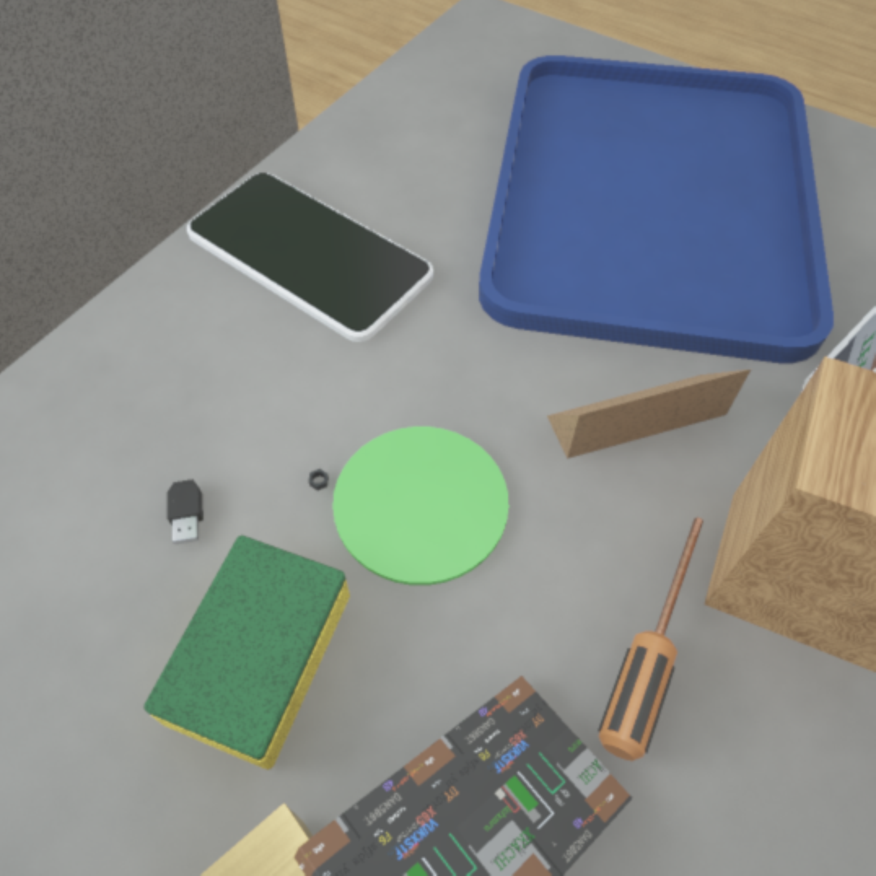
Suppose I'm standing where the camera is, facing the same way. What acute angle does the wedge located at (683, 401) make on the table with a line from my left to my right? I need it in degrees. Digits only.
17
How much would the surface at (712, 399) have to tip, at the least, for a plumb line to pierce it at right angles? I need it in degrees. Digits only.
90
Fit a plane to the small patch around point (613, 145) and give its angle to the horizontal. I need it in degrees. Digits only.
0
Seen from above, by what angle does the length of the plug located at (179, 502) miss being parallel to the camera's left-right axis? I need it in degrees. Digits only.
79
